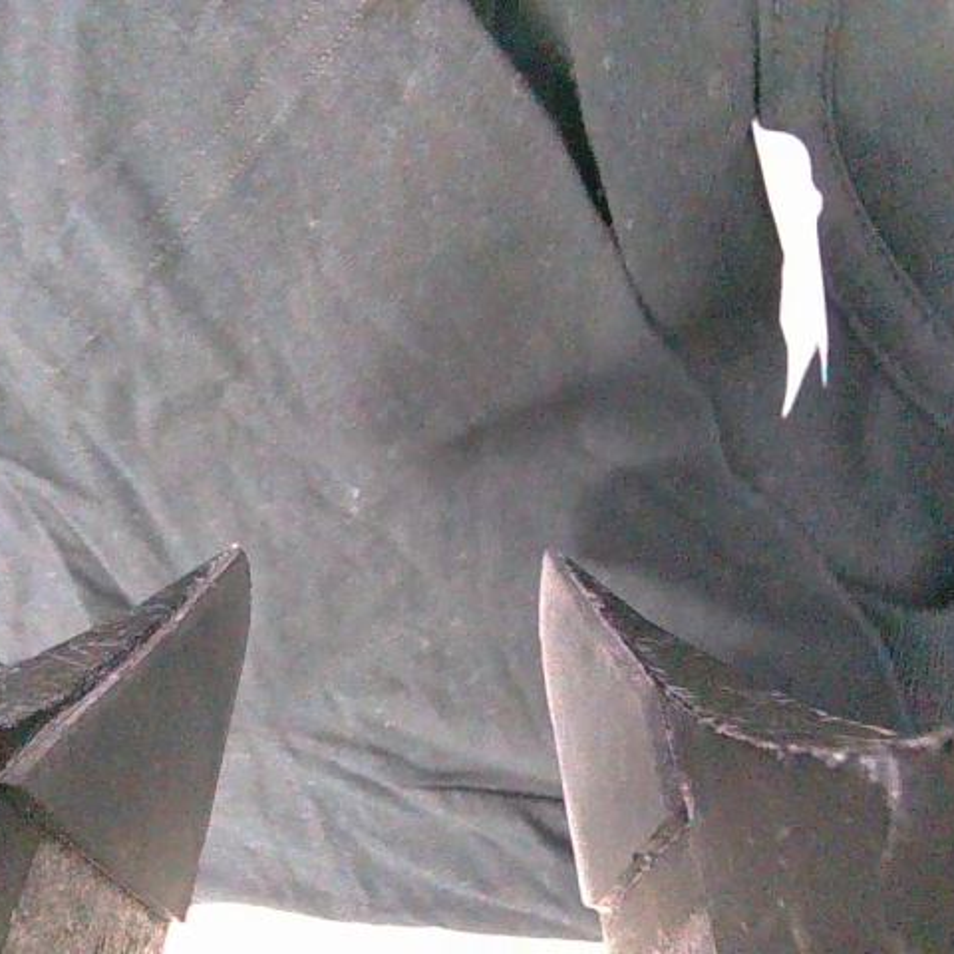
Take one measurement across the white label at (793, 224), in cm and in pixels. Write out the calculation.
Actual size ≈ 3.7 cm
Edge pixels: (784, 131), (808, 370)
Size in pixels = √((808 - 784)² + (370 - 131)²) = 240 px
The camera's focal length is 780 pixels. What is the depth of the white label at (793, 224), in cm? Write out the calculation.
Depth = focal length × actual size / size in pixels = 780 × 3.7 / 240 = 12.0 cm
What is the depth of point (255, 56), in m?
0.145
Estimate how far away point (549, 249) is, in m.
0.137
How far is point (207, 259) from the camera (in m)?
0.171
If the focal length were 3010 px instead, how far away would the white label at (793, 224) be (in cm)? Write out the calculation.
Depth = focal length × actual size / size in pixels = 3010 × 3.7 / 240 = 46.4 cm
